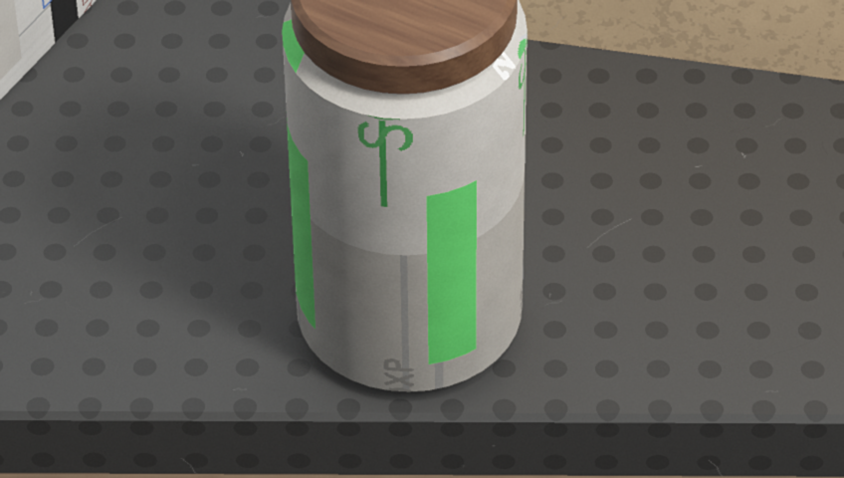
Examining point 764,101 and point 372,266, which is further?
point 764,101

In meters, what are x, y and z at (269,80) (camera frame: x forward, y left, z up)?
(1.207, 0.051, 0.052)

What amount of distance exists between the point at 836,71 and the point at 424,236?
206 mm

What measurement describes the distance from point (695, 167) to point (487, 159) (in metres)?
0.150

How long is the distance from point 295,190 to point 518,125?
0.233ft

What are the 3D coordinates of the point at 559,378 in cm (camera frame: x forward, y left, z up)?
(112.0, -4.2, -4.3)

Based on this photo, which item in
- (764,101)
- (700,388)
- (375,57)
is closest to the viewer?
(375,57)

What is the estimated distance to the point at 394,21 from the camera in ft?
3.341

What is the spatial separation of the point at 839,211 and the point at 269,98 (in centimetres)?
19.1

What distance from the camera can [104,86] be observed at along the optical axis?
1.206 m

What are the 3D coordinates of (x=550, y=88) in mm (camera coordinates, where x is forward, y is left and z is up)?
(1204, -42, 50)

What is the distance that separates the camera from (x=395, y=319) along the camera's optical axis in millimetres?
1085

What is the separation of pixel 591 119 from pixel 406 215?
0.159 metres

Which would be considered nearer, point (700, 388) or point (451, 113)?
point (451, 113)

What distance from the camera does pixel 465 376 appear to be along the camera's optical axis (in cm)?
111.1

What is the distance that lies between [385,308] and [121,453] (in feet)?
0.338

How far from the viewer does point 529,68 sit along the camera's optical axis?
1210 mm

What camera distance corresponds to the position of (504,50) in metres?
1.028

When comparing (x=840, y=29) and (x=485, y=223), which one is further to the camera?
(x=840, y=29)

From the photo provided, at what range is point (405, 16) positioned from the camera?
1020 millimetres

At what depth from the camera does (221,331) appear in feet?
3.721

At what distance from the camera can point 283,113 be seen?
3.927 feet

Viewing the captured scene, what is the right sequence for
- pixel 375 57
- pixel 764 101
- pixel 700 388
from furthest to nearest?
pixel 764 101 → pixel 700 388 → pixel 375 57
